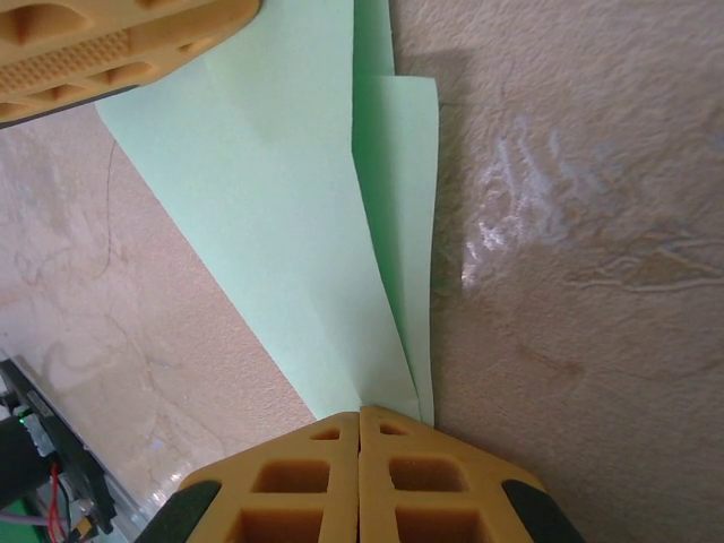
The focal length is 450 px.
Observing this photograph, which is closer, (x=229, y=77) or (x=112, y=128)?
(x=229, y=77)

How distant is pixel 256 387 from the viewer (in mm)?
121

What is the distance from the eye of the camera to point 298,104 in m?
0.074

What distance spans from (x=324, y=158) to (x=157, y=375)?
13.2 centimetres

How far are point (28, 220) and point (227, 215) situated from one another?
0.171 m

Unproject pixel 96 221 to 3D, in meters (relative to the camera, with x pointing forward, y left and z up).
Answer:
(0.155, 0.092, 0.017)

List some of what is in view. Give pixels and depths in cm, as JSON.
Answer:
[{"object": "paper", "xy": [283, 192], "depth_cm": 8.5}]

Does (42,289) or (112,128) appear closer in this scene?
(112,128)

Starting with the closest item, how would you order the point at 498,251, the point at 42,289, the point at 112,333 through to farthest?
the point at 498,251 → the point at 112,333 → the point at 42,289

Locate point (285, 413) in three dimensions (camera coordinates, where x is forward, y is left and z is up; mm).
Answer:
(116, 19, -38)

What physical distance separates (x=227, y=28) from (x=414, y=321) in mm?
56

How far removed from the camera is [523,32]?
51 mm

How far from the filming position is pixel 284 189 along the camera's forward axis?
0.084 metres

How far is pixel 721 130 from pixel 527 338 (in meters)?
0.033

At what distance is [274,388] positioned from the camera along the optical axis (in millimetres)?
115

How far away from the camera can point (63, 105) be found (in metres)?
0.083

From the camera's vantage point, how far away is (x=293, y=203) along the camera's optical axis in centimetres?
8.4

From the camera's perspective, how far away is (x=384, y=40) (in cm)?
6.1
